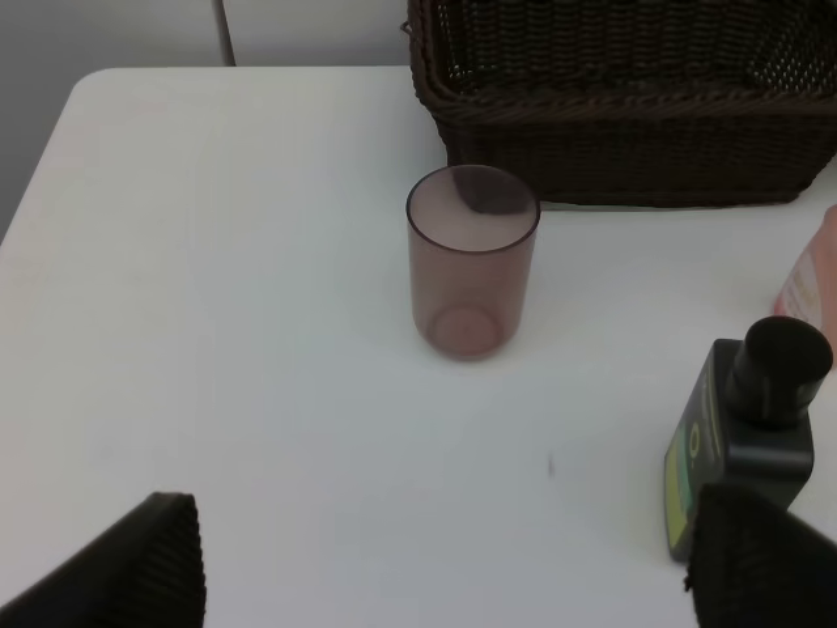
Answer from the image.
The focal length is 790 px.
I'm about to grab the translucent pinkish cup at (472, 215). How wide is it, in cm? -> About 6.2 cm.
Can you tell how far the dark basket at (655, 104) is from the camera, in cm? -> 46.0 cm, roughly.
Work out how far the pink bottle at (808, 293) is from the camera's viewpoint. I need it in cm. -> The depth is 44.2 cm.
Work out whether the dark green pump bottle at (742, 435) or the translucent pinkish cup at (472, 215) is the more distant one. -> The farther one is the translucent pinkish cup.
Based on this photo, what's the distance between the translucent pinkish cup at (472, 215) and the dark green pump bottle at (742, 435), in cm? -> approx 19.0 cm
